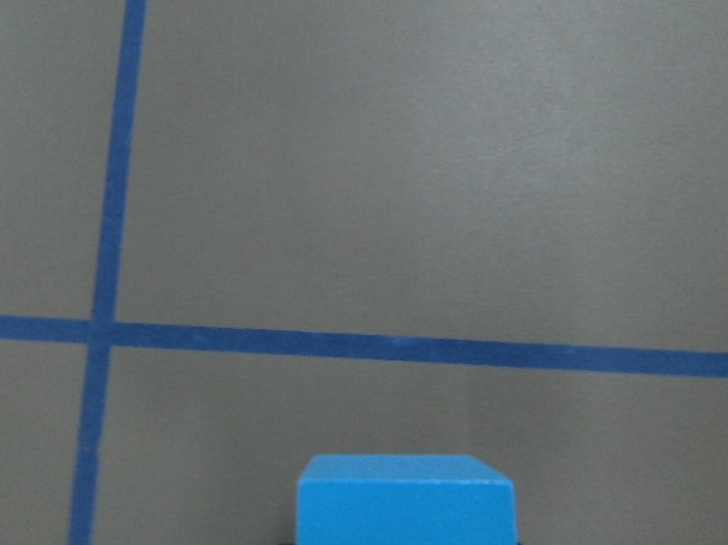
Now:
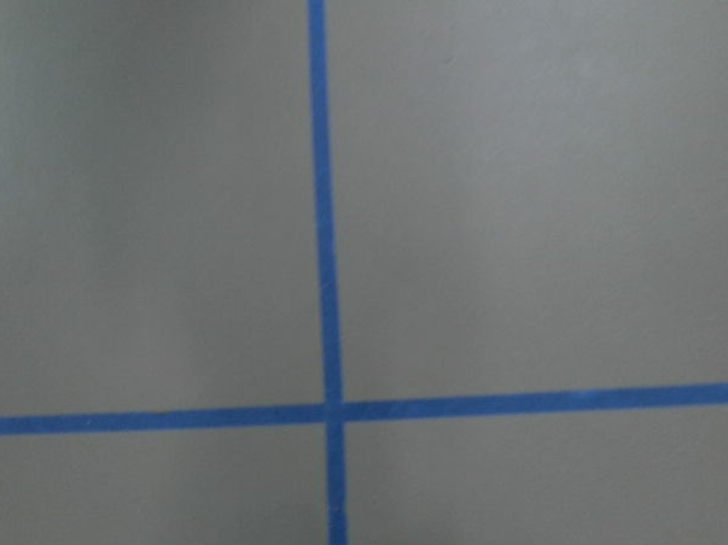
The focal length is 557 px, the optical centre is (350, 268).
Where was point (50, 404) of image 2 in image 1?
out of view
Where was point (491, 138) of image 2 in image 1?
out of view
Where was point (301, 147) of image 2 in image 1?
out of view
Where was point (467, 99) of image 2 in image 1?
out of view
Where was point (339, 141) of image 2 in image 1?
out of view
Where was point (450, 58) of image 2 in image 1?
out of view
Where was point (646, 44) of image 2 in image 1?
out of view
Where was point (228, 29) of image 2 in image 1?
out of view
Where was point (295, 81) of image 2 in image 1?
out of view
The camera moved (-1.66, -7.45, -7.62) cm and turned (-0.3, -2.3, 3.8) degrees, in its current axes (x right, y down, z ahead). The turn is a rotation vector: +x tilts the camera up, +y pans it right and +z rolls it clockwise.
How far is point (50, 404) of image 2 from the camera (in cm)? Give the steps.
In image 1: out of view, so can't triangulate
Depth ≈ 32.4 cm
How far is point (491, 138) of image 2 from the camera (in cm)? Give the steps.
In image 1: out of view, so can't triangulate
Depth ≈ 32.3 cm
